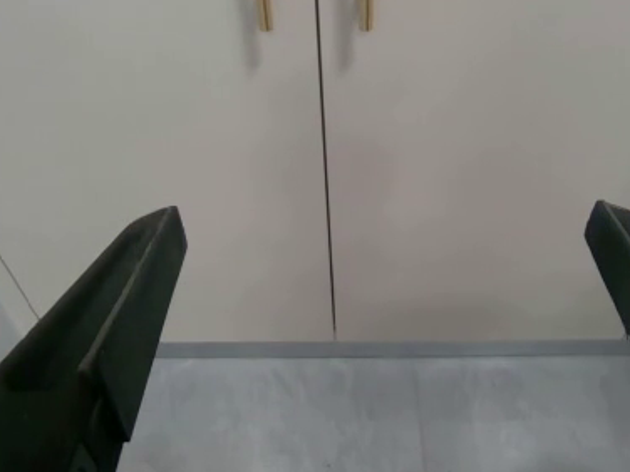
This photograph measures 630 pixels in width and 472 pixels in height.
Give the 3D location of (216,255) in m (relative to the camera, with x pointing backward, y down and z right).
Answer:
(-0.684, 0.024, -0.120)

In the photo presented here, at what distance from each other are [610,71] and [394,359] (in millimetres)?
562

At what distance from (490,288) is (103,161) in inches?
19.37

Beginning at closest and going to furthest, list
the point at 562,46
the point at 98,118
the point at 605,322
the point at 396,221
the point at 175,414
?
the point at 562,46 < the point at 98,118 < the point at 396,221 < the point at 605,322 < the point at 175,414

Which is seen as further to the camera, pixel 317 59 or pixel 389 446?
pixel 389 446

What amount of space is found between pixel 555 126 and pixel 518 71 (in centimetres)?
7.8

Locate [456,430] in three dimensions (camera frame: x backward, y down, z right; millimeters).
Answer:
(-811, 296, 215)

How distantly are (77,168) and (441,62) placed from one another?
39.3 centimetres

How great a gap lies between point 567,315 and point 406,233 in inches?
11.10

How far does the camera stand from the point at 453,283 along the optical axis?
0.71 meters

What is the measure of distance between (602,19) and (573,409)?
0.59 m

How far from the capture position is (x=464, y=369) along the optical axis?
0.88 meters

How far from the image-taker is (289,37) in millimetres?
495

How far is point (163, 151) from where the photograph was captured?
0.58 meters

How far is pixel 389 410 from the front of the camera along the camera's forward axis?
33.24 inches

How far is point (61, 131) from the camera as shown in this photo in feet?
1.87

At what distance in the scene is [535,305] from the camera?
728 millimetres

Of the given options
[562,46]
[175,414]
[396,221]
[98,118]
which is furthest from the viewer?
[175,414]

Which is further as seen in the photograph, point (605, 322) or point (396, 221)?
point (605, 322)

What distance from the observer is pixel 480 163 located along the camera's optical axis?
0.57 metres

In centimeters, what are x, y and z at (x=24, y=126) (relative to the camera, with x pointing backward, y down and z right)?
(-56.9, -11.0, -29.2)

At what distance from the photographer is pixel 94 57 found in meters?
0.52
